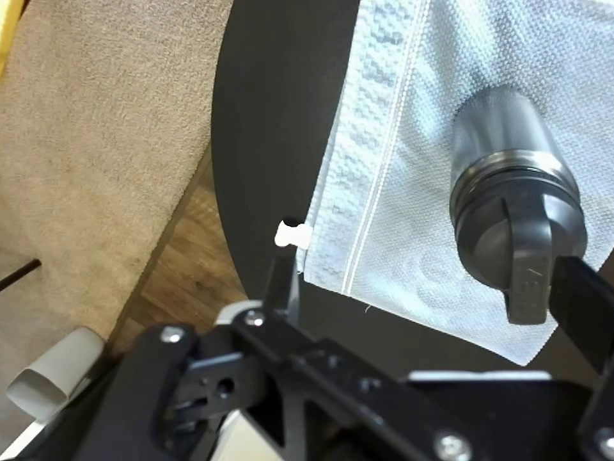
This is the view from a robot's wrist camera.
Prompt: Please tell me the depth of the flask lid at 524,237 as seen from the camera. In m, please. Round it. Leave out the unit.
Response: 0.23

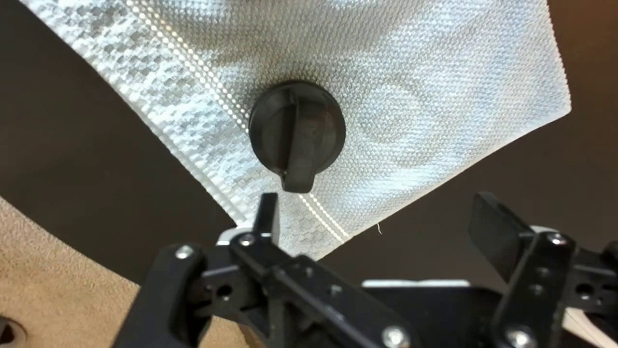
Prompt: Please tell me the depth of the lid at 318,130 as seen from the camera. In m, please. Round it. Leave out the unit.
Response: 0.26

